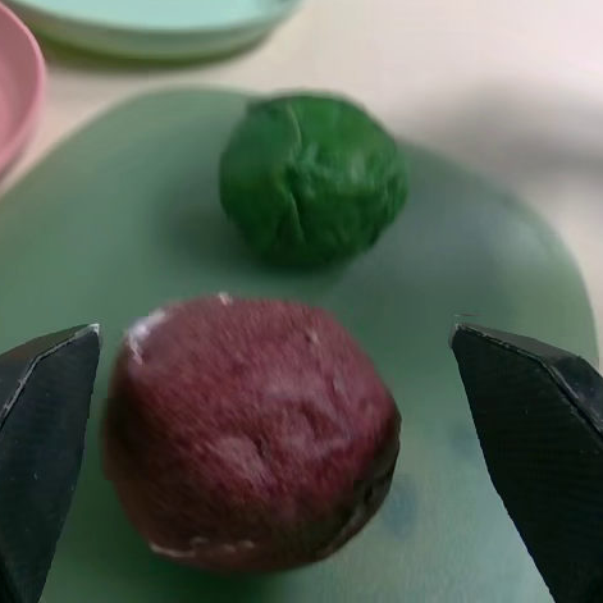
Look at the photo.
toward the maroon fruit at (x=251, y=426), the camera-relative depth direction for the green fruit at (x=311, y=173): closer
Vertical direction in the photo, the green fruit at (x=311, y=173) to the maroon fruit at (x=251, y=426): down.
